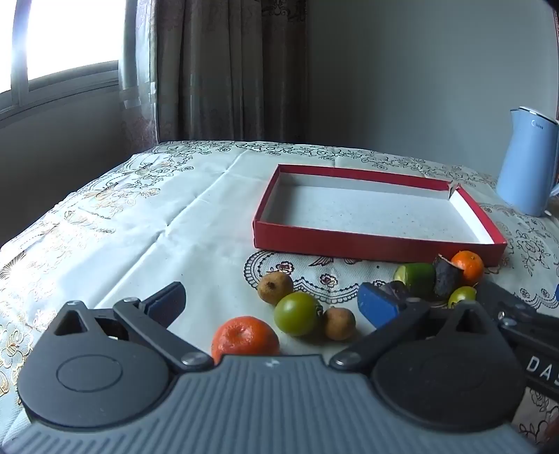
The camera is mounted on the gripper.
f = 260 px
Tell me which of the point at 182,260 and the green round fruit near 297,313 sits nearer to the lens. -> the green round fruit near 297,313
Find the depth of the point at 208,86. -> 76 cm
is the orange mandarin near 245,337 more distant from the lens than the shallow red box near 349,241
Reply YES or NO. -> NO
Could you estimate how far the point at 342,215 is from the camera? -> 34 cm
